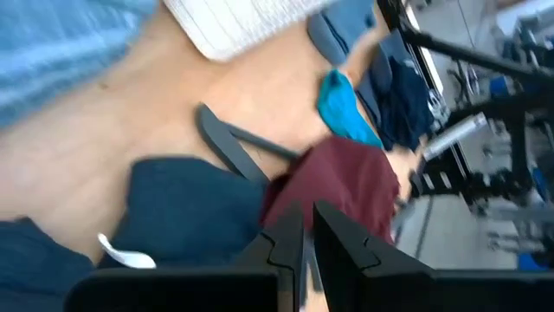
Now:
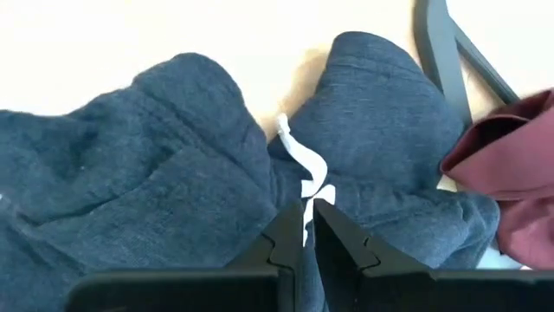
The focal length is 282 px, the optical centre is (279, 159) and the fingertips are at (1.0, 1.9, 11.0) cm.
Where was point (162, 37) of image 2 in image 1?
out of view
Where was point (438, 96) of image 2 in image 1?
[230, 178]
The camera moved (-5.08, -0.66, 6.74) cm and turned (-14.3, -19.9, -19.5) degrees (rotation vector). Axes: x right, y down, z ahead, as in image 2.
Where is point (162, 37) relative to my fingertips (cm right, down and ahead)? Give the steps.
Match in image 1: out of view, so can't triangulate
Estimated depth ≈ 13.2 cm
Right of the camera = (x - centre x) · depth / focal length = (162 - 279) · 13.2 / 282 = -5.5 cm
Down from the camera = (y - centre y) · depth / focal length = (37 - 159) · 13.2 / 282 = -5.7 cm
From the fingertips = (right, down, depth) - fingertips = (-5.5, -5.7, 13.2) - (1.0, 1.9, 11.0) = (-6.5, -7.6, 2.2) cm
Between the fingers? no
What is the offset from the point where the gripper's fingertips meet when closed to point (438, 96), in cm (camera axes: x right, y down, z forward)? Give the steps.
Match in image 1: (230, 178)
Lens distortion: small
Corrected for the turn = (230, 178) rotated by (14.3, 19.9, 19.5) degrees = (336, 107)
Parallax in x = 336 - 438 = -102 px
Pixels from centre = 336 - 279 = 57 px
Depth = (focal length · move right - pixels from centre · move ahead) / parallax = (282 · (-5.08) - 57 · 6.74) / (-102) = (-1432.56 - 384.18) / (-102) = -1816.74 / (-102) = 17.8 cm
Right of the camera = (x - centre x) · depth / focal length = (438 - 279) · 17.8 / 282 = 10.0 cm
Down from the camera = (y - centre y) · depth / focal length = (96 - 159) · 17.8 / 282 = -4.0 cm
From the fingertips = (right, down, depth) - fingertips = (10.0, -4.0, 17.8) - (1.0, 1.9, 11.0) = (9.0, -5.9, 6.8) cm
Between the fingers? no
